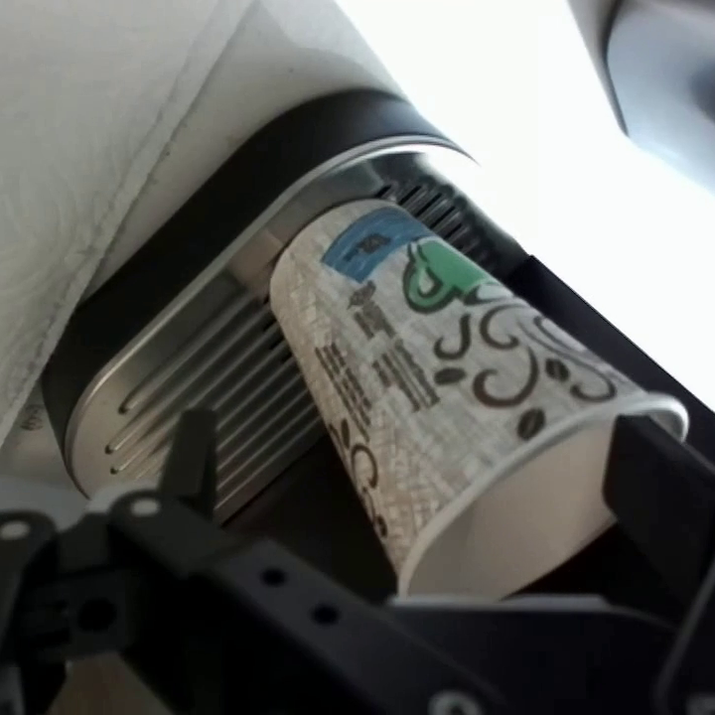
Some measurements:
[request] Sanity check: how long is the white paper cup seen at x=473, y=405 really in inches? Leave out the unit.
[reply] 5
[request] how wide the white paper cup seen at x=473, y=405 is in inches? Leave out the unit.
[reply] 3
